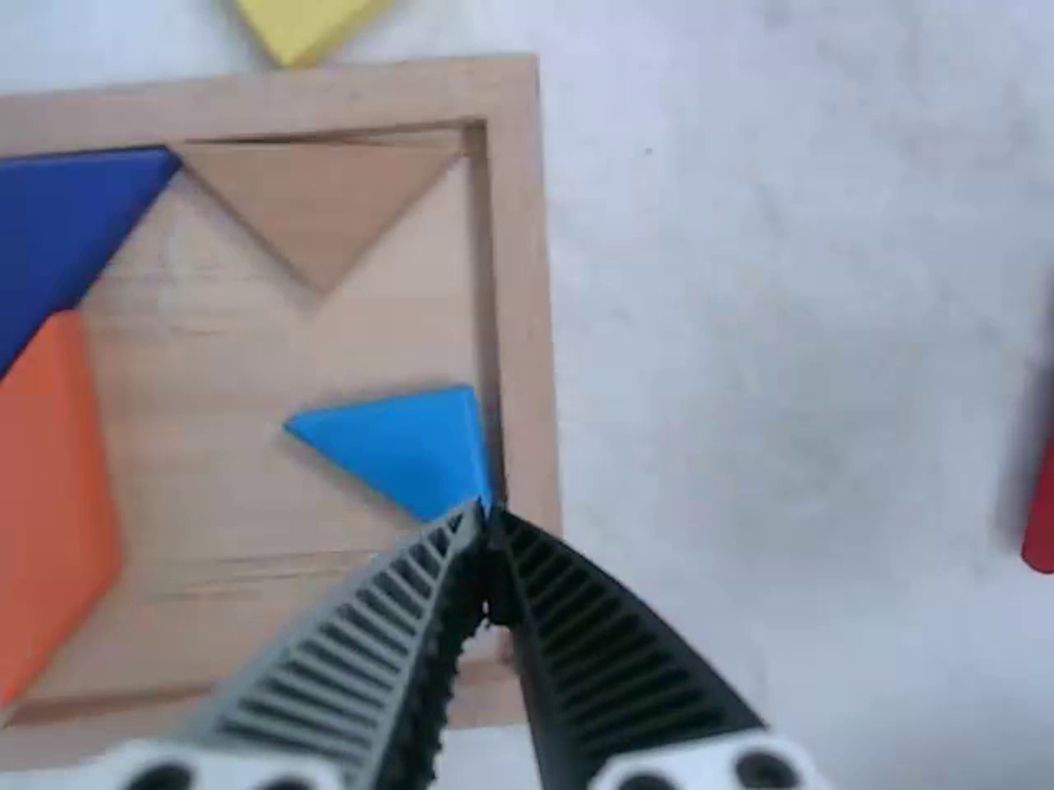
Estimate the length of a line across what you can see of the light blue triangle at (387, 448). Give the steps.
Actual size ≈ 2.0 cm
Edge pixels: (379, 399), (398, 506)
Size in the image = √((398 − 379)² + (506 − 399)²) = 109 px
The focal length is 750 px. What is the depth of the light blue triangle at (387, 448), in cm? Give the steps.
Distance from the camera = focal length × actual size ÷ size in the image = 750 × 2.0 ÷ 109 = 13.8 cm
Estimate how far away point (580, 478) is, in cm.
14.2
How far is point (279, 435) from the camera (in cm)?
13.7
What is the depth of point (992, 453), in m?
0.144
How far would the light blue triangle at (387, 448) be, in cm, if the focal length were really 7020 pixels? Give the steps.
Distance from the camera = focal length × actual size ÷ size in the image = 7020 × 2.0 ÷ 109 = 128.8 cm
